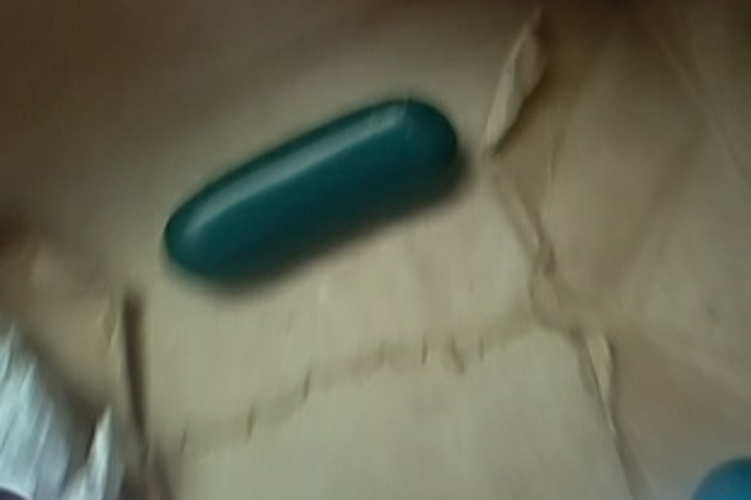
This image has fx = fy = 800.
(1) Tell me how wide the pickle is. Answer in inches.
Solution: About 1.0 in
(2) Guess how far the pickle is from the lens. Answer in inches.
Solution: About 7.2 in
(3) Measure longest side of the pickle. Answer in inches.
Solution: About 2.9 in
